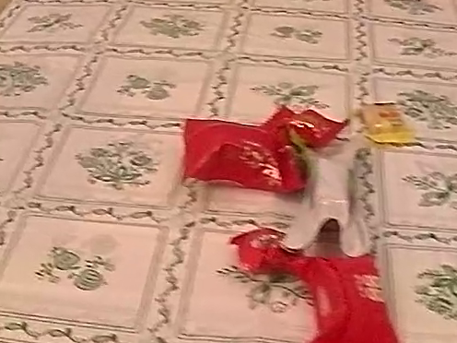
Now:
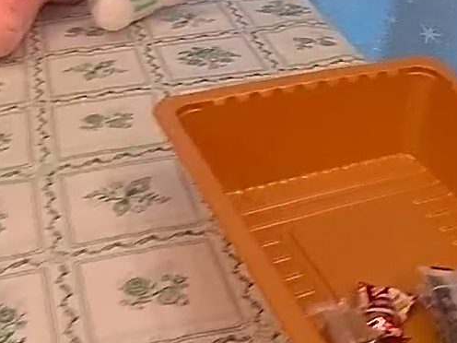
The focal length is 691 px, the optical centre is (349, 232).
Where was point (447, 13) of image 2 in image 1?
out of view
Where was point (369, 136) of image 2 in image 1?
out of view
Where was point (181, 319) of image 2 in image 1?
out of view
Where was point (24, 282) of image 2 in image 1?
out of view
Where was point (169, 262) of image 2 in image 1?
out of view
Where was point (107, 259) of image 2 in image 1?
out of view
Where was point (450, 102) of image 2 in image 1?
out of view
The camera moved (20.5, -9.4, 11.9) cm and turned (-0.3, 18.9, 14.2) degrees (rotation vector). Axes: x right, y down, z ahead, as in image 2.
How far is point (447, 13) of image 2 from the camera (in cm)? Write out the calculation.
Match in image 1: out of view, so can't triangulate
Depth ~ 95.9 cm
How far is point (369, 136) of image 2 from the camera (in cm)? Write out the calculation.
Match in image 1: out of view, so can't triangulate
Depth ~ 48.6 cm
